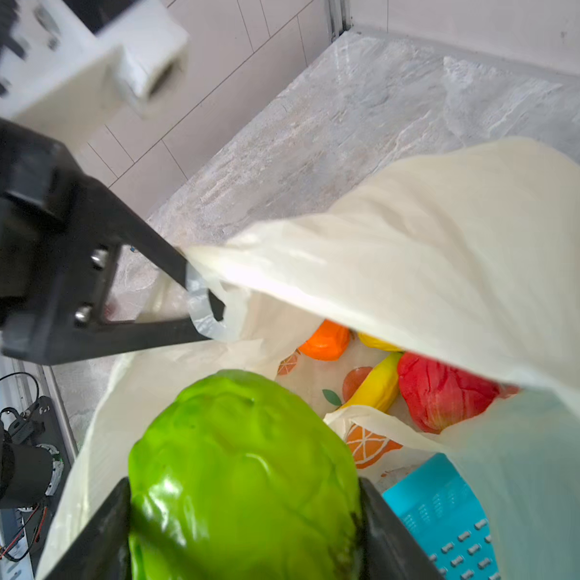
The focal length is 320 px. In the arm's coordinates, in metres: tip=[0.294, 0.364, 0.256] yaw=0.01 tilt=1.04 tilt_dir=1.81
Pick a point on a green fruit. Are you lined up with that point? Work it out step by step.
Green fruit: pixel (244, 480)
Going straight down, the gripper lands at: (247, 494)
Gap right in the picture ≈ 0.010 m
Gap up in the picture ≈ 0.002 m
Picture right, in the arm's axes = (cos(yaw), sin(yaw)) = (cos(0.01), sin(0.01)) = (1.000, 0.010)
Picture up, in the arm's axes = (-sin(yaw), cos(yaw)) = (-0.010, 1.000)
Move = gap right × picture right + gap up × picture up = 0.010 × (1.000, 0.010) + 0.002 × (-0.010, 1.000) = (0.010, 0.002) m
Goal = tip + move = (0.294, 0.364) + (0.010, 0.002) = (0.304, 0.366) m
Length of the move = √(0.010² + 0.002²) = 0.010 m
Lined up (within 0.02 m)? 0.010 < 0.02, so yes
